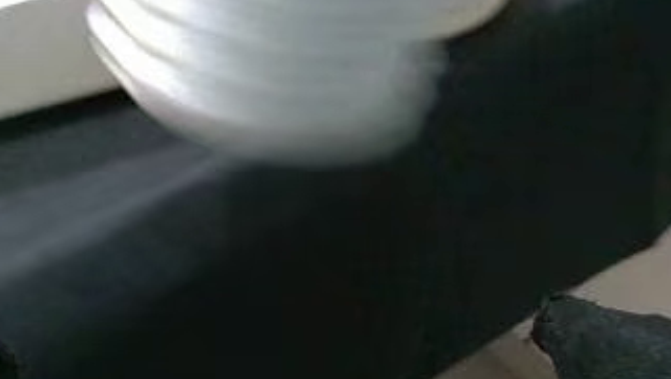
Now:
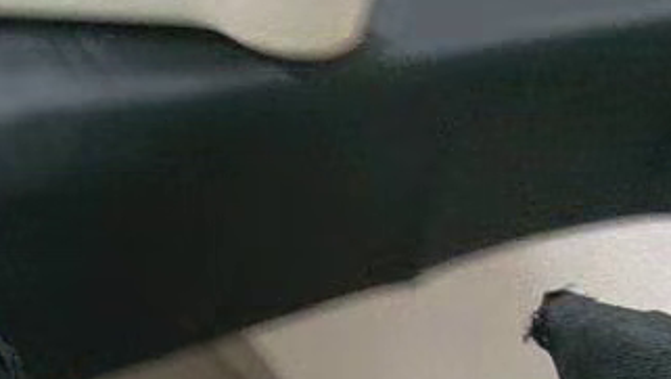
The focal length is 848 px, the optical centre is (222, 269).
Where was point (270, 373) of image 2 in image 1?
hidden
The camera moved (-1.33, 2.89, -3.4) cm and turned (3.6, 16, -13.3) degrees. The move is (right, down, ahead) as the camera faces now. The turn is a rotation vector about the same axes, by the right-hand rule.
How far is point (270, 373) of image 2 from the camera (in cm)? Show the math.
Match in image 1: hidden, so can't triangulate
Depth ≈ 91.9 cm
